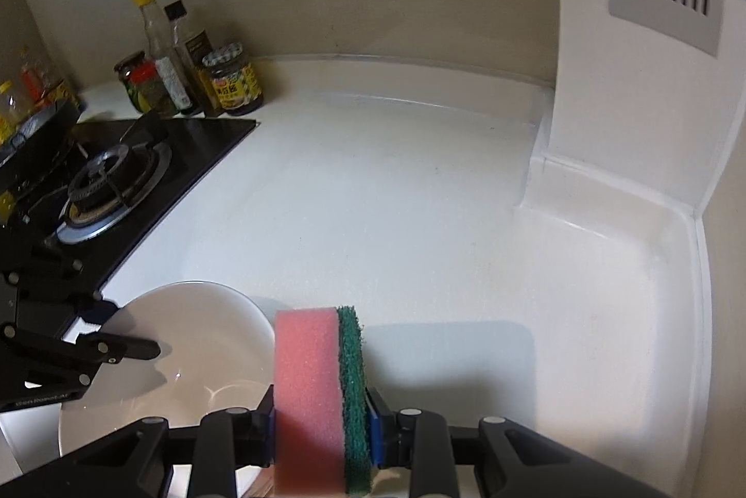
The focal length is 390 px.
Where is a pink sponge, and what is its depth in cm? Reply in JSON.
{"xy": [309, 454], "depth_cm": 10.8}
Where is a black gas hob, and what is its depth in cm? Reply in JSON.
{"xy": [195, 137], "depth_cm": 48.6}
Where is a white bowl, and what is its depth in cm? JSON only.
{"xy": [215, 339], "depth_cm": 21.2}
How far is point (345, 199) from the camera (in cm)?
34.5
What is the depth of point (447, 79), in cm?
36.7
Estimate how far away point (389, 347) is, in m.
0.257
